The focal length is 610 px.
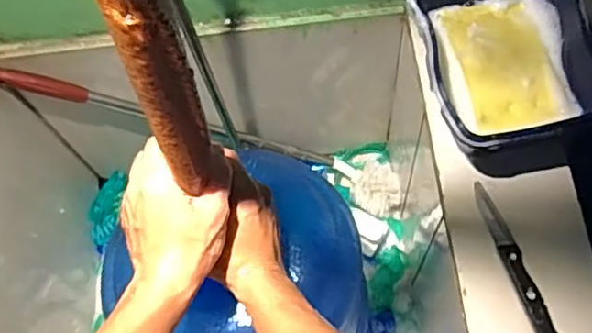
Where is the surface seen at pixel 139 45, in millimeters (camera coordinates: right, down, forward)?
(-80, -62, 320)

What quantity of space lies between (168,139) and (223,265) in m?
0.132

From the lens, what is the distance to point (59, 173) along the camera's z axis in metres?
0.882

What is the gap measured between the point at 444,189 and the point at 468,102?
3.64 inches

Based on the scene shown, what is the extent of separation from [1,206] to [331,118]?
519mm

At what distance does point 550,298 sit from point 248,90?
1.516 feet

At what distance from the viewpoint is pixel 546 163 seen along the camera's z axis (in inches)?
24.34

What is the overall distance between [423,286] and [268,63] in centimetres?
40.8

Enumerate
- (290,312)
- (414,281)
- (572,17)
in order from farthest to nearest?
(414,281)
(572,17)
(290,312)

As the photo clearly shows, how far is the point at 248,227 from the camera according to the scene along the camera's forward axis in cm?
49.5

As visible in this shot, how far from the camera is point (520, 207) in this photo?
593mm

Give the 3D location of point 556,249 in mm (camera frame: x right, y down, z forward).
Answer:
(254, 81, 572)

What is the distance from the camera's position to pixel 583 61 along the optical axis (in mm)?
584

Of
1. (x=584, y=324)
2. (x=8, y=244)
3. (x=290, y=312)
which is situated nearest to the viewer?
(x=290, y=312)

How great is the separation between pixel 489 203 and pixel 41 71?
0.537 meters

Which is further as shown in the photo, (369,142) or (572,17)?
(369,142)

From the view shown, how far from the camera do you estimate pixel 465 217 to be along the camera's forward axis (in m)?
0.589

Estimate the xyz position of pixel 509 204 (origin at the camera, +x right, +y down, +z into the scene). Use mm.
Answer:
(215, 38, 597)

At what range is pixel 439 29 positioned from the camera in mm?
645

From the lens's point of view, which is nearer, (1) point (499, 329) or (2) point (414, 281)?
(1) point (499, 329)

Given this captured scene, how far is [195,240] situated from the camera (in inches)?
17.60

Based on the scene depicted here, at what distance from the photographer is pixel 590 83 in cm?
57.4

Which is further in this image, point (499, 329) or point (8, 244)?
point (8, 244)
